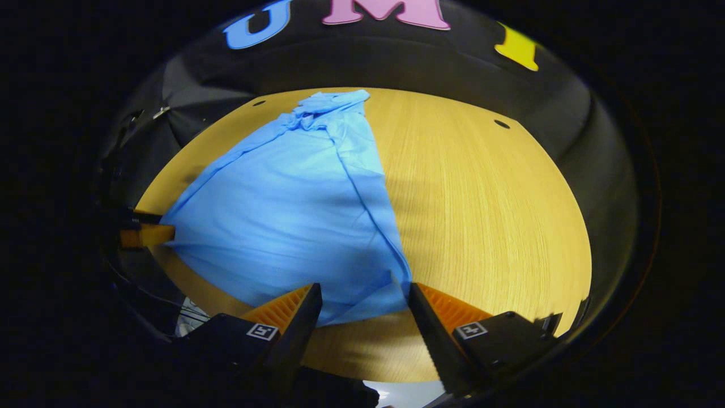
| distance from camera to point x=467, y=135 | 11.6 inches |
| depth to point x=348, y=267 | 5.6 inches |
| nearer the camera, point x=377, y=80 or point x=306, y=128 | point x=306, y=128 |
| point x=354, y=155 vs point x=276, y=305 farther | point x=354, y=155 |
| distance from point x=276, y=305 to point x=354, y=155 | 8.2 inches |
